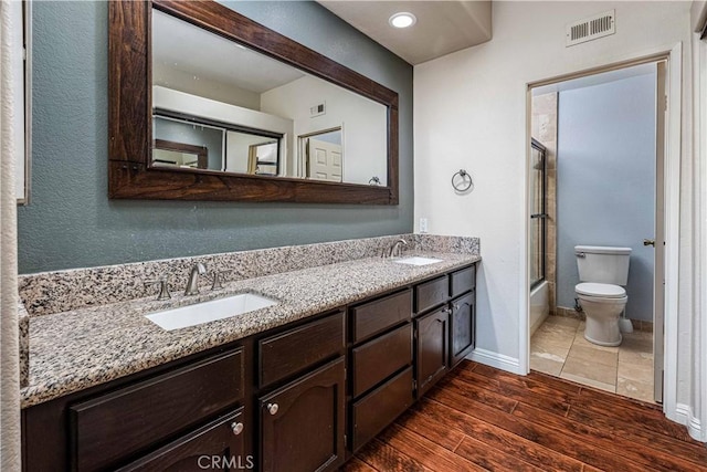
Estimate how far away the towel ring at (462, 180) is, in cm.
254.9
